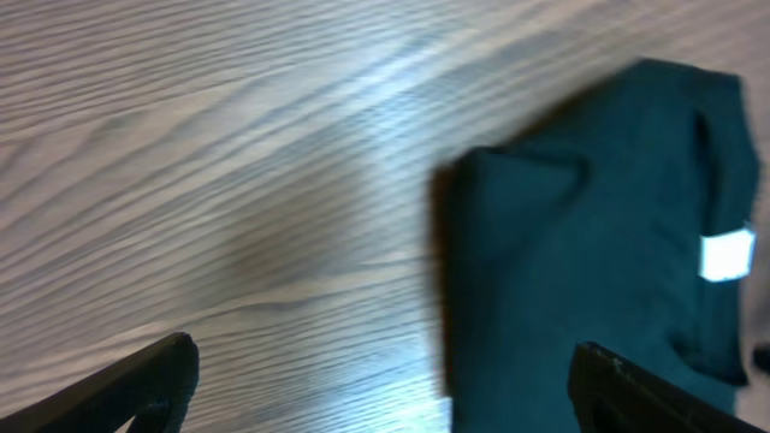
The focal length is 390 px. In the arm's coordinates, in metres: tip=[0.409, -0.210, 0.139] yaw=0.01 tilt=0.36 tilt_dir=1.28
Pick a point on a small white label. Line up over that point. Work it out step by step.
Small white label: at (726, 248)
Where the gripper would land: (357, 247)
Error right in the picture ≈ 0.235 m
Error up in the picture ≈ 0.001 m
Picture right, in the arm's axes = (cos(yaw), sin(yaw)) = (cos(0.01), sin(0.01)) = (1.000, 0.010)
Picture up, in the arm's axes = (-sin(yaw), cos(yaw)) = (-0.010, 1.000)
Move = error right · picture right + error up · picture up = 0.235 · (1.000, 0.010) + 0.001 · (-0.010, 1.000) = (0.235, 0.003) m
New position = tip + move = (0.409, -0.210) + (0.235, 0.003) = (0.644, -0.207) m
Distance to move = √(0.235² + 0.003²) = 0.235 m
Lined up before the move (within 0.02 m)? 0.235 ≥ 0.02, so no
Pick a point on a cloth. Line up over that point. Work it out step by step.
Cloth: at (584, 208)
Where the gripper would land: (357, 247)
Error right in the picture ≈ 0.130 m
Error up in the picture ≈ 0.027 m
Picture right, in the arm's axes = (cos(yaw), sin(yaw)) = (cos(0.01), sin(0.01)) = (1.000, 0.010)
Picture up, in the arm's axes = (-sin(yaw), cos(yaw)) = (-0.010, 1.000)
Move = error right · picture right + error up · picture up = 0.130 · (1.000, 0.010) + 0.027 · (-0.010, 1.000) = (0.130, 0.028) m
New position = tip + move = (0.409, -0.210) + (0.130, 0.028) = (0.539, -0.182) m
Distance to move = √(0.130² + 0.028²) = 0.133 m
Lined up before the move (within 0.02 m)? 0.133 ≥ 0.02, so no
